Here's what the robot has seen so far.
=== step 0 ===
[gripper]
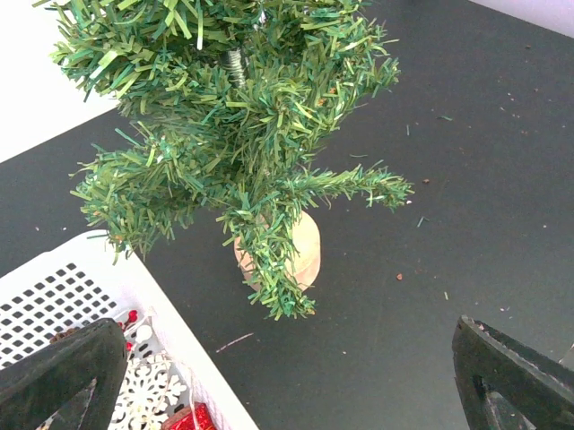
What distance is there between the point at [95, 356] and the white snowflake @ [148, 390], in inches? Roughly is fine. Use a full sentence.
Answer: The distance of the point at [95, 356] from the white snowflake @ [148, 390] is about 12 inches.
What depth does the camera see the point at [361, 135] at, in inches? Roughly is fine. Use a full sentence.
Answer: In camera coordinates, the point at [361, 135] has a depth of 21 inches.
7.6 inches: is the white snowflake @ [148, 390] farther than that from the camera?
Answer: yep
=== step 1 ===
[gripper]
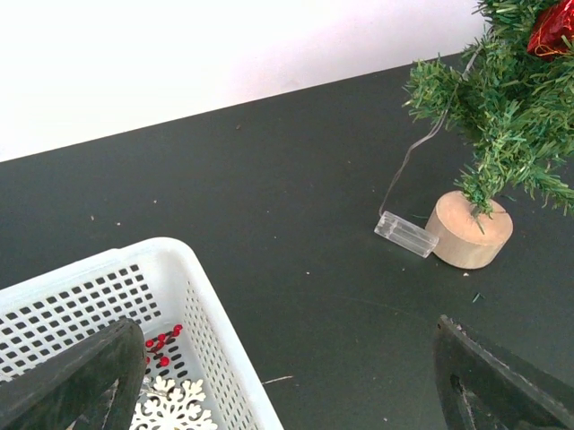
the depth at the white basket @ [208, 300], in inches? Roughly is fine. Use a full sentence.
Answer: The white basket @ [208, 300] appears at a camera distance of 12 inches.
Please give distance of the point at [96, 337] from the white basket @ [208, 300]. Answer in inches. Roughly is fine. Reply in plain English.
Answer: Straight-line distance, the point at [96, 337] to the white basket @ [208, 300]: 9 inches.
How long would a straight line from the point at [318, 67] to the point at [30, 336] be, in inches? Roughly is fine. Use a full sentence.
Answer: A straight line from the point at [318, 67] to the point at [30, 336] would be 25 inches long.
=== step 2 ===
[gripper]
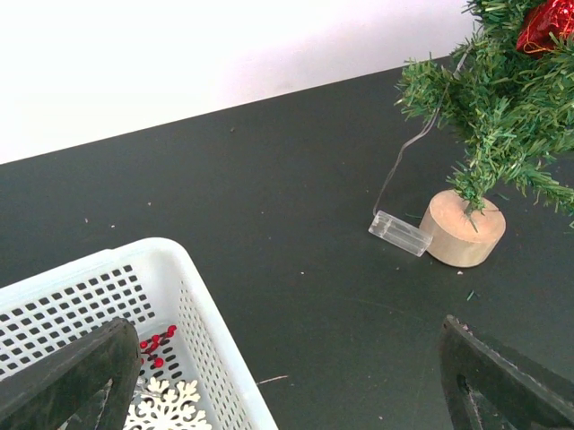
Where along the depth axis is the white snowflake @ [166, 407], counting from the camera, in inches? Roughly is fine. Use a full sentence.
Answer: From the viewpoint of this photo, the white snowflake @ [166, 407] is 13 inches away.
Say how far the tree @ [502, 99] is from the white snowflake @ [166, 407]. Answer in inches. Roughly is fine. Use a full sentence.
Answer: The actual distance between the tree @ [502, 99] and the white snowflake @ [166, 407] is close to 16 inches.
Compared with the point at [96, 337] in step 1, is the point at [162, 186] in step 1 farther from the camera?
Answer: yep
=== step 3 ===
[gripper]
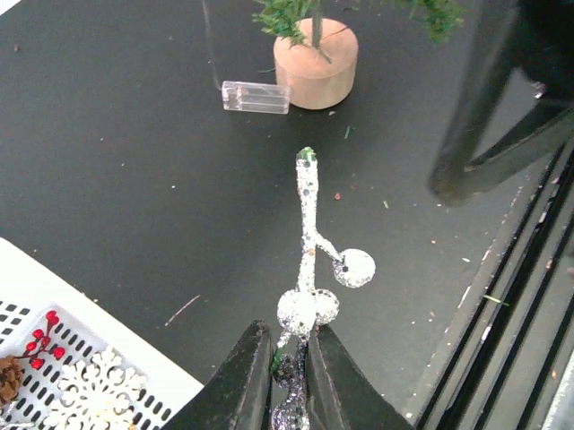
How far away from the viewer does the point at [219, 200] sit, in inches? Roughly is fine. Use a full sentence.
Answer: The camera sees the point at [219, 200] at a depth of 15 inches.
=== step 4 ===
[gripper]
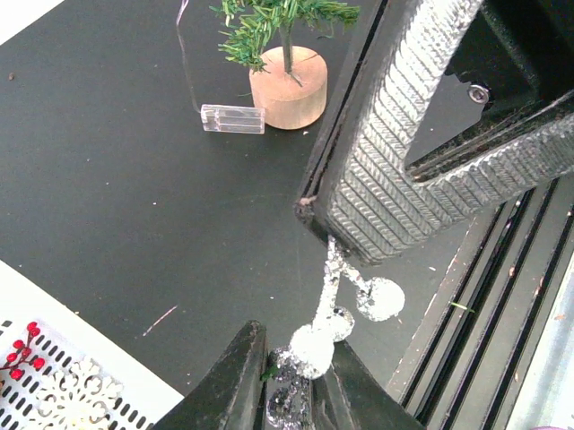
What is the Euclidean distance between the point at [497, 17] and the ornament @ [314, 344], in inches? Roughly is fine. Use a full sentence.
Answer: Measured point to point, the point at [497, 17] and the ornament @ [314, 344] are 3 inches apart.
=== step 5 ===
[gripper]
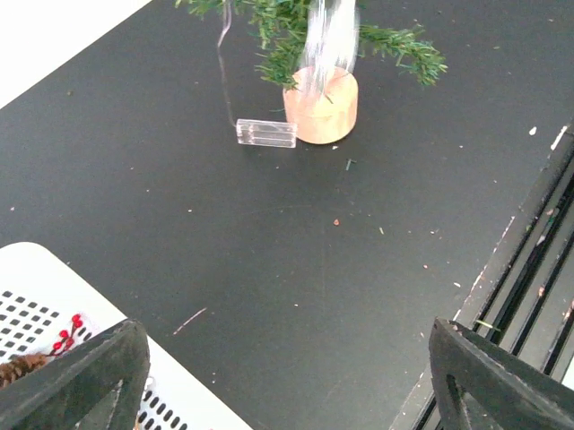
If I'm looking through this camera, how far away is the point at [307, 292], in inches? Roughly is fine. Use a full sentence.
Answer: From the lens, the point at [307, 292] is about 15 inches away.
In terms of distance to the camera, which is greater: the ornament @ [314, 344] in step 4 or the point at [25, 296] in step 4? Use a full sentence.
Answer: Comparing the point at [25, 296] in step 4 and the ornament @ [314, 344] in step 4, the more distant object is the point at [25, 296] in step 4.
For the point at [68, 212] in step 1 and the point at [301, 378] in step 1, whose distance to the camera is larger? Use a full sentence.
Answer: Between the point at [301, 378] in step 1 and the point at [68, 212] in step 1, the one that lies farther from the camera is the point at [68, 212] in step 1.
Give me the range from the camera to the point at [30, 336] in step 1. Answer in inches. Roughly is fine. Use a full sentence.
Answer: From where the picture was taken, the point at [30, 336] in step 1 is about 13 inches away.
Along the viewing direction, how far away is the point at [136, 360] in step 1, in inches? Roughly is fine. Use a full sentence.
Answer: From where the picture was taken, the point at [136, 360] in step 1 is about 4 inches away.
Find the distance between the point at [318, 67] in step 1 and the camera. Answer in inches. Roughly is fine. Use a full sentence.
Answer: The distance from the camera to the point at [318, 67] in step 1 comes out to 28 inches.
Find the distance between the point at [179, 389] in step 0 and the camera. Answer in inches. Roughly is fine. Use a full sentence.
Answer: Measured from the camera, the point at [179, 389] in step 0 is 13 inches away.
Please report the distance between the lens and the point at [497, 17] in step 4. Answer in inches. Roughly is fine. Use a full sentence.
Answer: The camera sees the point at [497, 17] in step 4 at a depth of 3 inches.
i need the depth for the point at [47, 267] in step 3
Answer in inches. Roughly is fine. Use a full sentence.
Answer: The camera sees the point at [47, 267] in step 3 at a depth of 14 inches.
